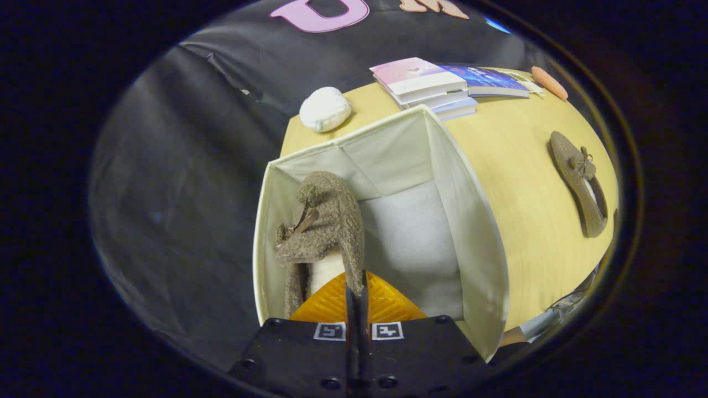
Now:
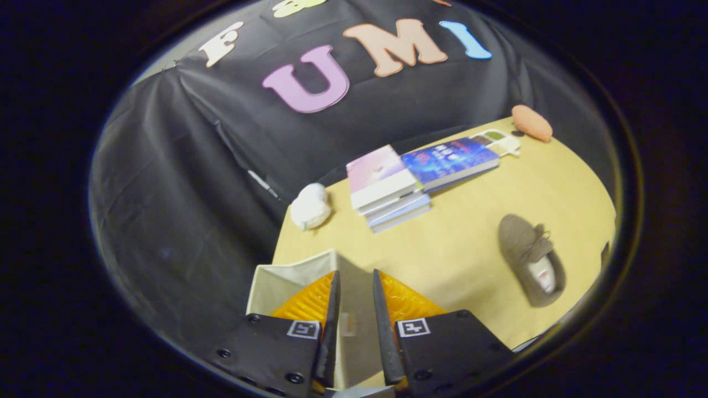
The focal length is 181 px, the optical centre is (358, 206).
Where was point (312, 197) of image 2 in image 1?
[329, 95]
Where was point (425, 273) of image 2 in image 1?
[488, 176]
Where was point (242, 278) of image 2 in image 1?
[239, 213]
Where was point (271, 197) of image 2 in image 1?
[270, 114]
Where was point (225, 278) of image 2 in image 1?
[217, 216]
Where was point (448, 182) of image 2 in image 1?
[490, 93]
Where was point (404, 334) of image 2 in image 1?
on the gripper
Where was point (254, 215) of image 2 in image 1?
[249, 136]
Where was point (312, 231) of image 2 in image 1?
[327, 135]
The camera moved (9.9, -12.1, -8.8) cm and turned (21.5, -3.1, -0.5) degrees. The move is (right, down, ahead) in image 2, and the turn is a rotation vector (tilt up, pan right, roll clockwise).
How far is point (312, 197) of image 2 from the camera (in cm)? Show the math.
Same point in image 1: (329, 95)
Lens distortion: too large to triangulate
Depth by eye: about 54.6 cm
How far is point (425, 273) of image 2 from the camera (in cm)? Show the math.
Same point in image 1: (488, 176)
Lens distortion: too large to triangulate
Depth by eye: about 32.6 cm
